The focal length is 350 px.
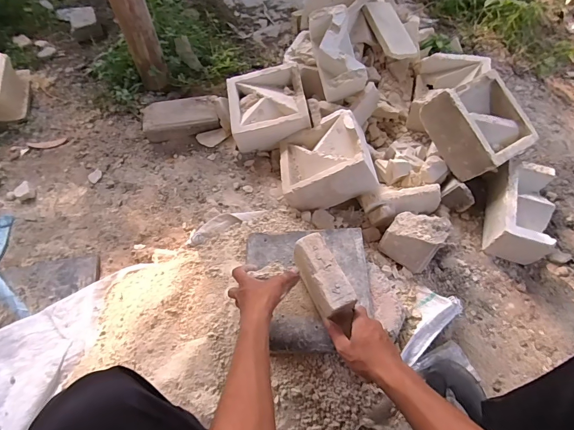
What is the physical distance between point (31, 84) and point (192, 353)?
1.125 metres

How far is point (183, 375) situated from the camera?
607 millimetres

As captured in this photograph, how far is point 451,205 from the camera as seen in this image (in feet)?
2.686

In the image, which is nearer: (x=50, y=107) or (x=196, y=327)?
(x=196, y=327)

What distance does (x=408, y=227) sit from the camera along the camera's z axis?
28.79 inches

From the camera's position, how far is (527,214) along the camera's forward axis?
73.2 cm

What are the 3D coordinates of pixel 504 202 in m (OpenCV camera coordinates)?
(0.459, -0.026, 0.739)

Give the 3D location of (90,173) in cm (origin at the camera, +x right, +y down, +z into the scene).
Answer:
(-54.1, -11.5, 96.4)

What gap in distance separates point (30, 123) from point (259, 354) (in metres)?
1.114

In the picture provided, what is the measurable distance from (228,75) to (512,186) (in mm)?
828

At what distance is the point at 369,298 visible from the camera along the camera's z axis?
2.209ft

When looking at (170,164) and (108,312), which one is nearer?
(108,312)

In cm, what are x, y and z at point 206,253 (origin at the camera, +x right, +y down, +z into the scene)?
(-17.7, 8.4, 77.5)

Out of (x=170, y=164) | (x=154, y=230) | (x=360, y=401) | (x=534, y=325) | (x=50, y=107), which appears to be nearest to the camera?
(x=360, y=401)

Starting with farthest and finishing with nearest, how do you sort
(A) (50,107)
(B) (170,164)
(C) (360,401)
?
(A) (50,107) > (B) (170,164) > (C) (360,401)

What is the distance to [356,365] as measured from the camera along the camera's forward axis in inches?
20.25

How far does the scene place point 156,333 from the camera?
667mm

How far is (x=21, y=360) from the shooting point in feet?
2.231

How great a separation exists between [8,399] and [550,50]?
1.663 meters

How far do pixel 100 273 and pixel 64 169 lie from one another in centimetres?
37.9

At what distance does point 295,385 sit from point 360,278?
22.9 cm

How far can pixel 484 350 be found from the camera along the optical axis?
2.222ft

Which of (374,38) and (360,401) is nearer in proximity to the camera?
(360,401)
